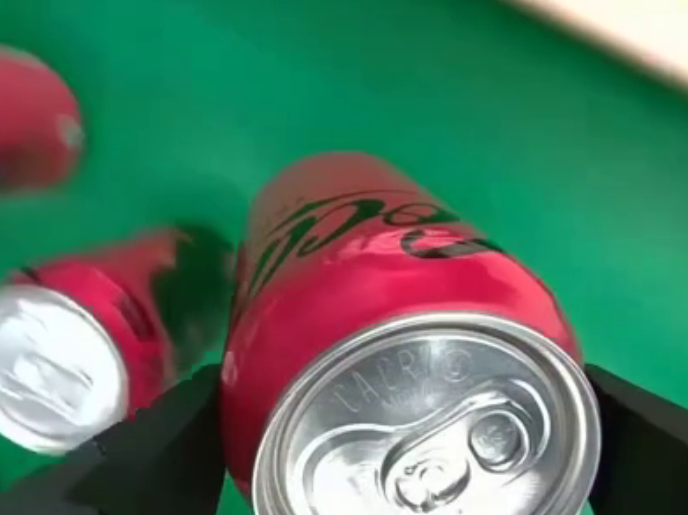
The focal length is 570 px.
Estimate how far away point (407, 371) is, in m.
0.08
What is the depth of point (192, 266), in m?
0.23
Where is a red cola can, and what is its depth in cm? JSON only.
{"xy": [409, 419], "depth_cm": 8.1}
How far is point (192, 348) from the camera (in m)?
0.21
